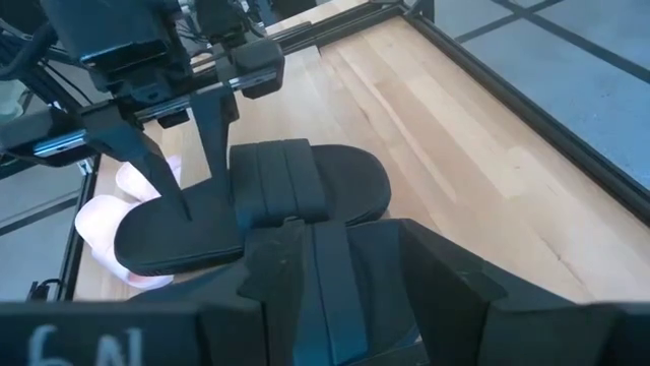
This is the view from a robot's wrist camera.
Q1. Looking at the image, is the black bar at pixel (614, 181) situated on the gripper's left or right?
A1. right

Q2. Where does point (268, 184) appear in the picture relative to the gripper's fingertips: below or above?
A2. above

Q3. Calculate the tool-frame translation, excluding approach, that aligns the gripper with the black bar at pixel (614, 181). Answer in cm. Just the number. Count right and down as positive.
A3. (33.7, 8.0)

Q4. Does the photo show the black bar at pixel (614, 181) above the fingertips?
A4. yes

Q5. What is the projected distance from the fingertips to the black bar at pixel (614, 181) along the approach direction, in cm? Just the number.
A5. 27.2

